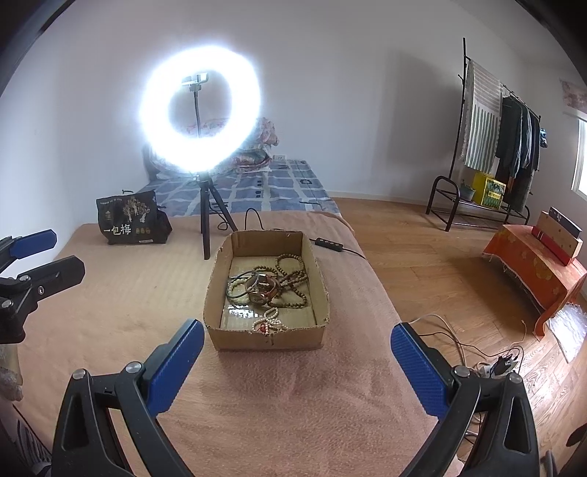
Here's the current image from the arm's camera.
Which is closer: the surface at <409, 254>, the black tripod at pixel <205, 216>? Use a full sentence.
Of the black tripod at pixel <205, 216> and the surface at <409, 254>, the one nearer the lens is the black tripod at pixel <205, 216>.

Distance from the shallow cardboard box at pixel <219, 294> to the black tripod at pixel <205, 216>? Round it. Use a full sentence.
The 3D distance between the black tripod at pixel <205, 216> and the shallow cardboard box at pixel <219, 294> comes to 21 cm.

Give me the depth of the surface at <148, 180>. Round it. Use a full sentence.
From the viewpoint of this photo, the surface at <148, 180> is 109 cm away.

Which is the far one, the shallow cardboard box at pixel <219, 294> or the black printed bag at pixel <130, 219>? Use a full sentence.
From the camera's viewpoint, the farther of the shallow cardboard box at pixel <219, 294> and the black printed bag at pixel <130, 219> is the black printed bag.

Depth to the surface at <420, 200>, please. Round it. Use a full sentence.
From the lens, the surface at <420, 200> is about 192 cm away.

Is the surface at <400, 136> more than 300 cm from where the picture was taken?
no

